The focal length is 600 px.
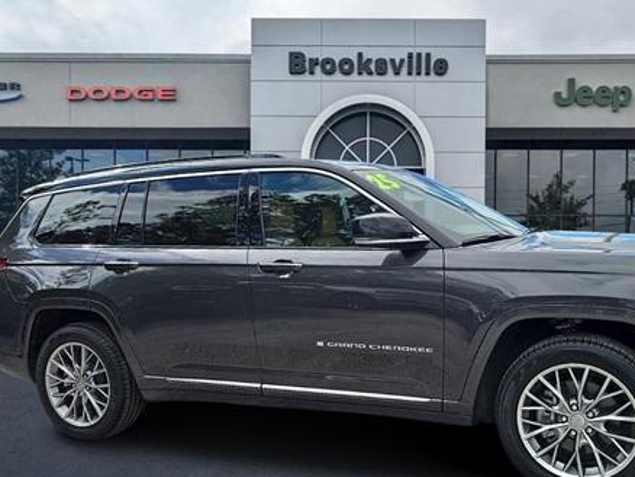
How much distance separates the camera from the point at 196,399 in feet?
13.2

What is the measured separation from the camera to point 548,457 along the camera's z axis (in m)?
3.06

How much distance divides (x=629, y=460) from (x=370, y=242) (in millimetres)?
1767

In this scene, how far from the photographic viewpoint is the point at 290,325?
361 centimetres

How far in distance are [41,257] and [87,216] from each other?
463 mm

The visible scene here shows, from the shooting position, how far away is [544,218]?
70.0ft

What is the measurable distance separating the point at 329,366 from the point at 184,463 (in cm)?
118

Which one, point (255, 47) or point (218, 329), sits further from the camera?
point (255, 47)

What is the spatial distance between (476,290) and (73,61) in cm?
2079

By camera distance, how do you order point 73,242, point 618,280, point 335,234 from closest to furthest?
point 618,280 → point 335,234 → point 73,242

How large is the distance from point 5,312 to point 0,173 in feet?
70.1

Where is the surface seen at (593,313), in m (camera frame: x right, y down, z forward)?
(1.44, 0.39, 2.97)

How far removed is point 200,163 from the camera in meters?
4.23

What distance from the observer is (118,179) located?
4479mm

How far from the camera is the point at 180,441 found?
4243 millimetres

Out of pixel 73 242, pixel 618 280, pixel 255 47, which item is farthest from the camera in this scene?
pixel 255 47

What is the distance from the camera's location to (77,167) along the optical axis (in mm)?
23678

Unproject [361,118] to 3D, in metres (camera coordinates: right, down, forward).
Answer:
(1.41, -3.73, 18.80)

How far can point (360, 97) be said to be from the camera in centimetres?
1844

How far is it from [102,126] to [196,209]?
60.6 ft

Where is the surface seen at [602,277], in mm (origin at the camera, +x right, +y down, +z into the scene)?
(1481, 201, 2978)

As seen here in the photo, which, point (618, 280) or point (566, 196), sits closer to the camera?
point (618, 280)

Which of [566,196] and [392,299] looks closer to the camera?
[392,299]
